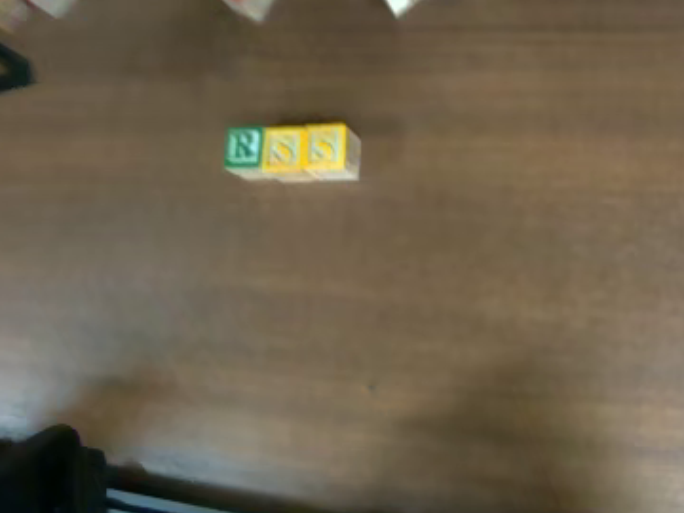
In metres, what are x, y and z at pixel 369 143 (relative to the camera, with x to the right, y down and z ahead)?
(0.020, -0.081, 0.438)

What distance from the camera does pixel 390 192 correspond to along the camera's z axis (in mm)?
427

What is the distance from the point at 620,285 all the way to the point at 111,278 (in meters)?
0.377

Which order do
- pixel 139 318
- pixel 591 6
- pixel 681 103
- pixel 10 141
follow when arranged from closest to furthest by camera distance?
pixel 681 103 < pixel 591 6 < pixel 139 318 < pixel 10 141

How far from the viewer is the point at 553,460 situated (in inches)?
14.43

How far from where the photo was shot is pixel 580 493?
1.177 feet

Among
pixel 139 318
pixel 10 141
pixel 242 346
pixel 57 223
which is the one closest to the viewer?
pixel 242 346

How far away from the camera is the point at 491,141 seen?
407 mm

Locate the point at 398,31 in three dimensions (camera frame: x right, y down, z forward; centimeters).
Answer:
(4.1, -16.4, 44.3)

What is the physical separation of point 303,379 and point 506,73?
0.252 metres

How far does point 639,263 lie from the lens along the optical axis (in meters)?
0.363

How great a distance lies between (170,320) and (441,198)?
0.735 ft

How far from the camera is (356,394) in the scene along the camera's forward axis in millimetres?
417

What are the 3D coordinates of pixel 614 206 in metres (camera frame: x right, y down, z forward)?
(0.171, -0.031, 0.373)

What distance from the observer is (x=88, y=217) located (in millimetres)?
518

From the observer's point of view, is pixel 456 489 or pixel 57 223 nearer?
pixel 456 489

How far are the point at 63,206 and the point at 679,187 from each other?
469 mm

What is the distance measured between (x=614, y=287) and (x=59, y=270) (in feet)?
1.397

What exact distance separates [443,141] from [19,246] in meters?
0.370

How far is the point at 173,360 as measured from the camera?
47.1cm

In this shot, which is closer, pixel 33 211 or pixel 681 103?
pixel 681 103

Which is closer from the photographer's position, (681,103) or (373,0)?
(681,103)

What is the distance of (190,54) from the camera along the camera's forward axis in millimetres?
507
